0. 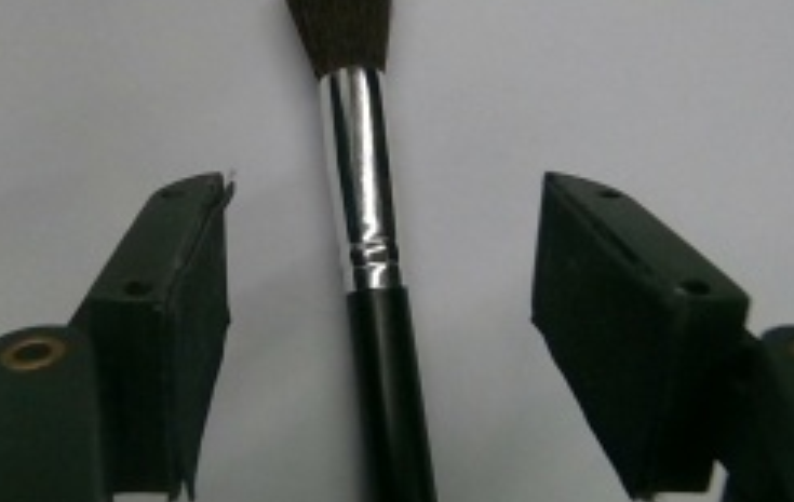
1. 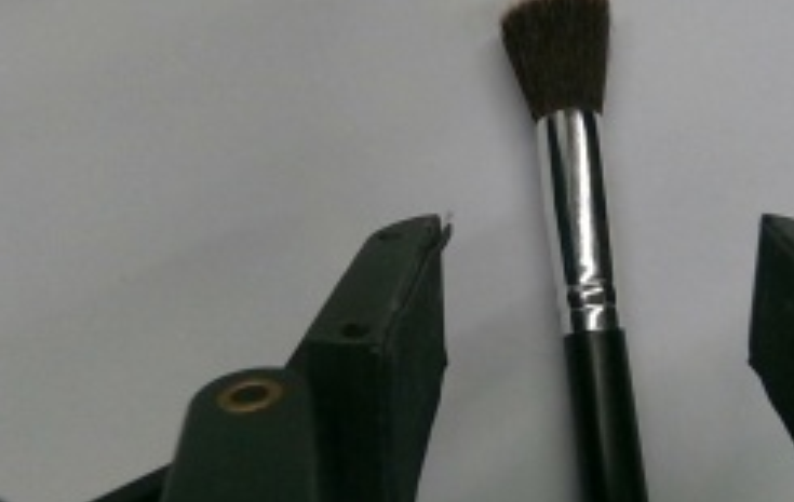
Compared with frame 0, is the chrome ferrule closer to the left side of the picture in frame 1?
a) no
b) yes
a) no
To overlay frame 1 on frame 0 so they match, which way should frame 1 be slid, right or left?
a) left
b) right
a) left
